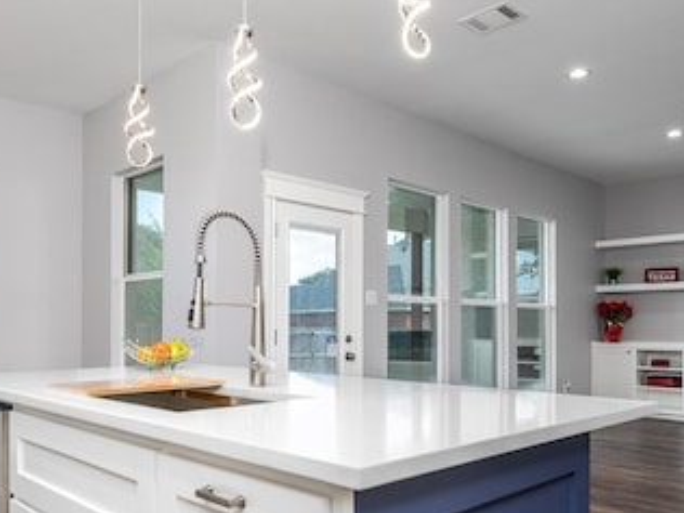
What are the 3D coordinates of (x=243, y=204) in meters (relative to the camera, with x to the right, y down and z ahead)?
(-0.65, -0.33, 4.32)

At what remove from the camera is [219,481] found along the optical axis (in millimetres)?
1127

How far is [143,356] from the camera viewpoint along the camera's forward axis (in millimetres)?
2288

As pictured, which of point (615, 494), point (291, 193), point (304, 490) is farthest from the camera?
point (291, 193)

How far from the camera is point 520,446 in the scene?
114 centimetres

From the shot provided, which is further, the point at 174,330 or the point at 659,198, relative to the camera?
the point at 659,198

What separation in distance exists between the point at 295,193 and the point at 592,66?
7.52 ft

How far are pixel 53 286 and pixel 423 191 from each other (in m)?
3.32

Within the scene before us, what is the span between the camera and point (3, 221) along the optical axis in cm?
527

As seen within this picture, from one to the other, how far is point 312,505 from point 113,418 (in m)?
0.63

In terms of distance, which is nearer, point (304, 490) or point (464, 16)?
point (304, 490)

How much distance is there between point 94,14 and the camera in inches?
157

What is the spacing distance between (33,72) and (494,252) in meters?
4.45

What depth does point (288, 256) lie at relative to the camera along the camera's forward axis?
4632 mm

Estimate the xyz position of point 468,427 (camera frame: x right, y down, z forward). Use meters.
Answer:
(0.24, 0.33, 1.20)

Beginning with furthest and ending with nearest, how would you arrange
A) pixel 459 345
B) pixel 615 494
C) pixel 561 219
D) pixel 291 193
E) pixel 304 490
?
pixel 561 219, pixel 459 345, pixel 291 193, pixel 615 494, pixel 304 490

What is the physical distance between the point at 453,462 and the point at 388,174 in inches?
178

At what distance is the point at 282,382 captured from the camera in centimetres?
224

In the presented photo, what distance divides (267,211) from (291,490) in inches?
142

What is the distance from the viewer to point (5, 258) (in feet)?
17.2

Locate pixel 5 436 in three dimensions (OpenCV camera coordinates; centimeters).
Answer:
(-103, 55, 193)

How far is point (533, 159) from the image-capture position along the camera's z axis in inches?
282
